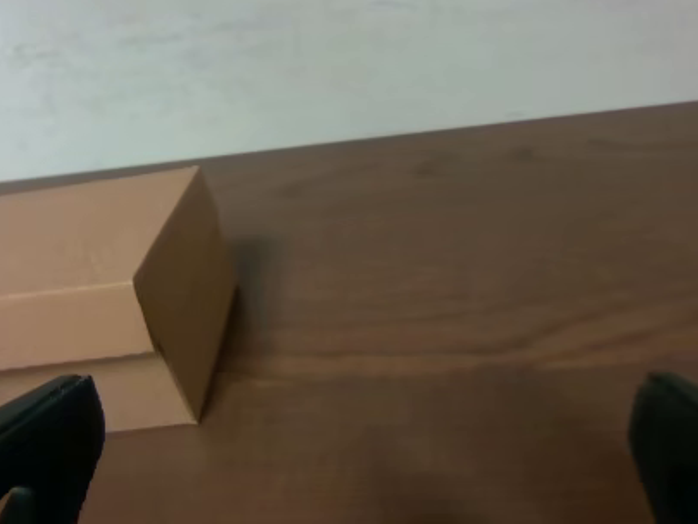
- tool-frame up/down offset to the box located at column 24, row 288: 7.2cm down
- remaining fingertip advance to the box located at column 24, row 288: 15.3cm
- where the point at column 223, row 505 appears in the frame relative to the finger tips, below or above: Below
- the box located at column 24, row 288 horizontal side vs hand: Left
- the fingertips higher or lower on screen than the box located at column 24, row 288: Lower
